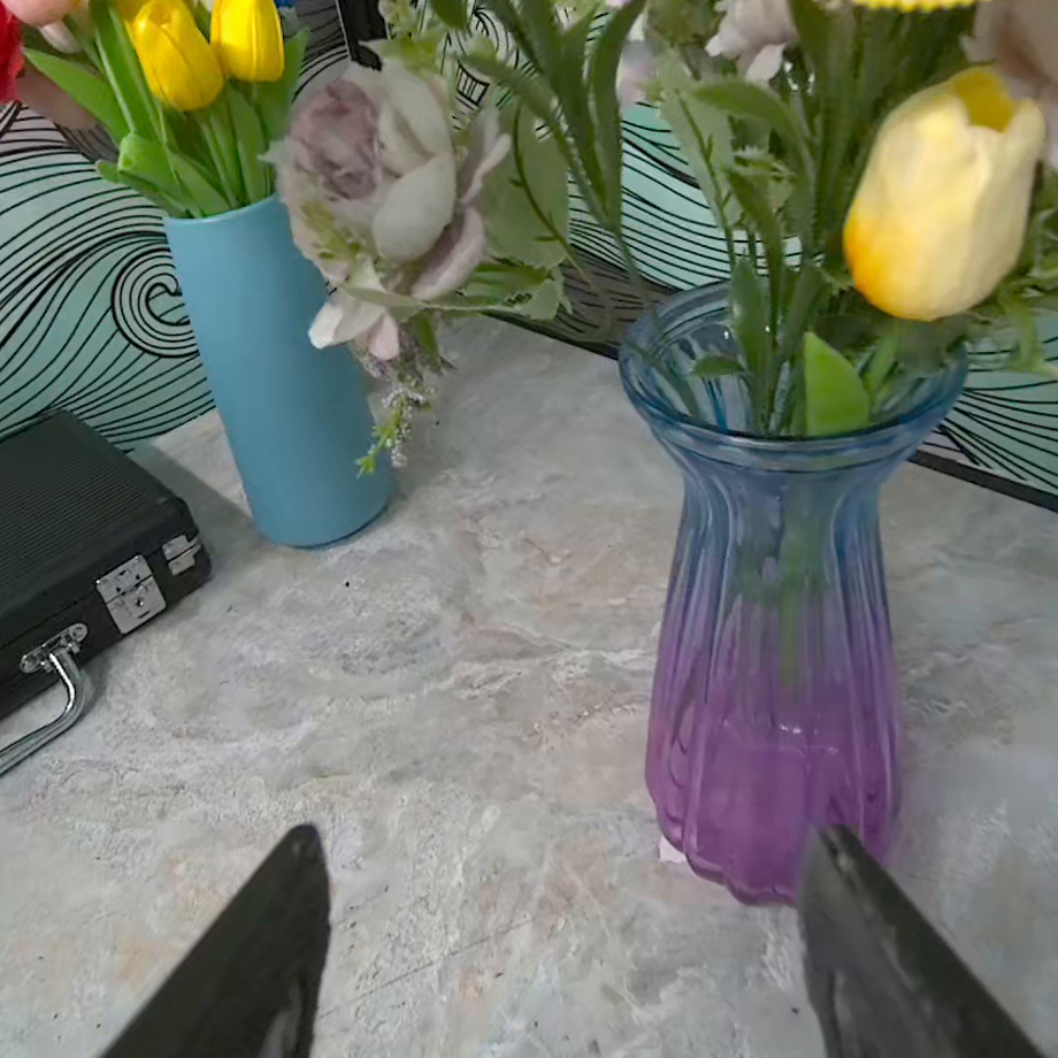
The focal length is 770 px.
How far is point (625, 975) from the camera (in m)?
0.309
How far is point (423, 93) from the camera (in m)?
0.180
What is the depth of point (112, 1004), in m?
0.318
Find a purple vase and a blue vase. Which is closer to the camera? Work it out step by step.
Purple vase: pixel (773, 721), depth ~ 27.1 cm
Blue vase: pixel (282, 386), depth ~ 47.6 cm
Depths: 27.1 < 47.6
Closer: purple vase
